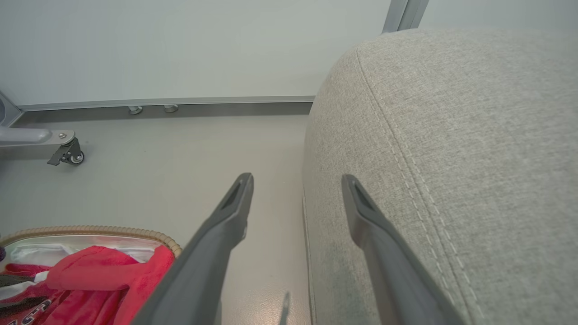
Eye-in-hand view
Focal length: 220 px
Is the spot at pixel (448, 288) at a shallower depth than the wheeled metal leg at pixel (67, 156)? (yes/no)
Yes
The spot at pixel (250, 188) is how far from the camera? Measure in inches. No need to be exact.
Close to 4 in.
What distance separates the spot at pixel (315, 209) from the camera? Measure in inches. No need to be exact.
I'd estimate 9 in.
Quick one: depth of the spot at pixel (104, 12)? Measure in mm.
It's 415 mm away.
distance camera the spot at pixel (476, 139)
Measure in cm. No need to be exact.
It's roughly 12 cm from the lens.
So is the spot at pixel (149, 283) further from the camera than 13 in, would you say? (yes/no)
No
